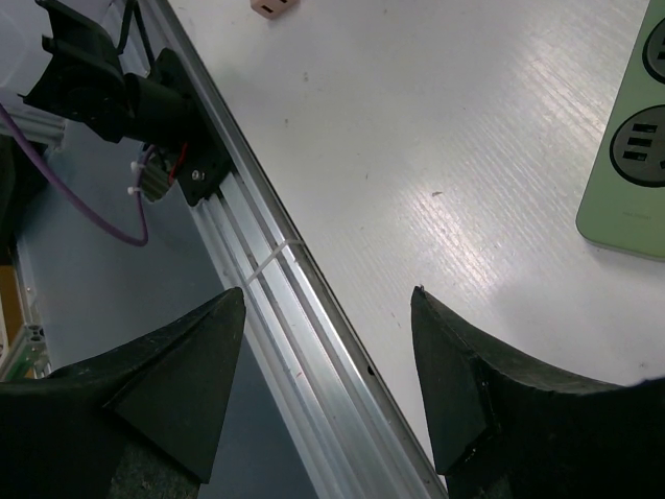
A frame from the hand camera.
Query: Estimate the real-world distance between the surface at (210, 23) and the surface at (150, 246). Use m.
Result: 0.258
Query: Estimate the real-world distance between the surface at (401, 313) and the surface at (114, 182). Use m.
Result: 0.453
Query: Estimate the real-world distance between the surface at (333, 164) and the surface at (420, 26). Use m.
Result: 0.116
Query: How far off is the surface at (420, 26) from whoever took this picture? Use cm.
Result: 28.7
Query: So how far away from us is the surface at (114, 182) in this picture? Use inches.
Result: 21.7
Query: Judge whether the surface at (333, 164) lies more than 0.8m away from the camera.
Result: No
